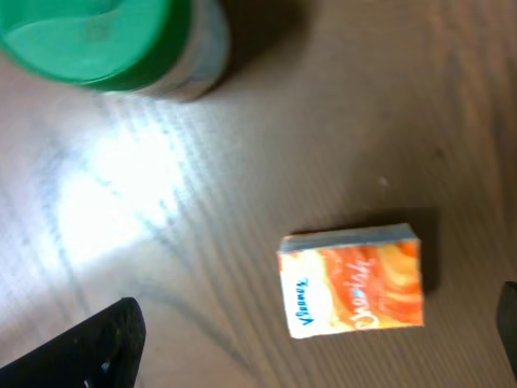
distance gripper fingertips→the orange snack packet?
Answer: about 89 millimetres
